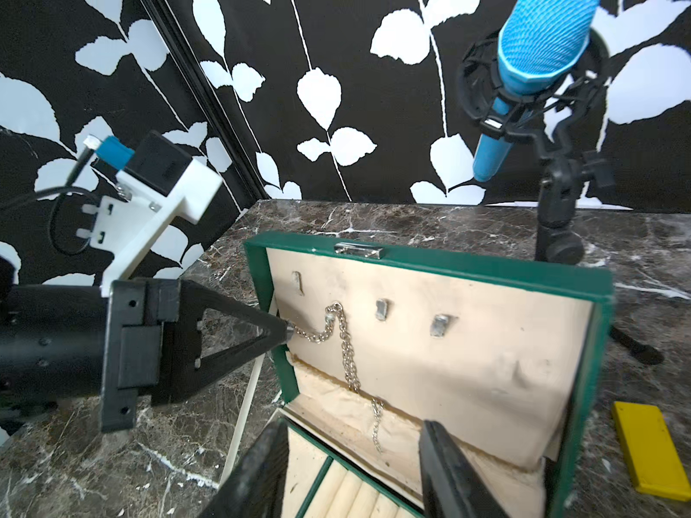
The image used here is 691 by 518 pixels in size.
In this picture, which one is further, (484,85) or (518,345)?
(484,85)

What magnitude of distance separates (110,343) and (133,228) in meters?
0.064

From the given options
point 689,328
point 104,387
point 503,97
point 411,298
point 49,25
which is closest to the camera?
point 104,387

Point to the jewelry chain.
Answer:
[347, 349]

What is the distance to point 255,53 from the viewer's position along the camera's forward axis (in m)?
0.550

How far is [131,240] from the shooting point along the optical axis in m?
0.151

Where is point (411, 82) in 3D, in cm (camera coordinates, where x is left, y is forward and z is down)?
(-9.9, 43.9, -24.6)

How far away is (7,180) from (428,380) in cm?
66.5

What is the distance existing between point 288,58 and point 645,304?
23.71 inches

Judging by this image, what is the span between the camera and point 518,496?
0.531ft

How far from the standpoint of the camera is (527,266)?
13.0 centimetres

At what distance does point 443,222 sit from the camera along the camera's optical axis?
1.561 feet

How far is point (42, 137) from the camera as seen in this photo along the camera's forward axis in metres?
0.483

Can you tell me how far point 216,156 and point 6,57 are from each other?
1.104 ft

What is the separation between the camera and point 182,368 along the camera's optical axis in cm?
15.7

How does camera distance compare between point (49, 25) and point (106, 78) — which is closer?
point (49, 25)

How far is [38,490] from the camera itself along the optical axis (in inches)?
14.98

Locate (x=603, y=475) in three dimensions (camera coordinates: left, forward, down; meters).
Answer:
(-0.205, 0.223, 0.161)
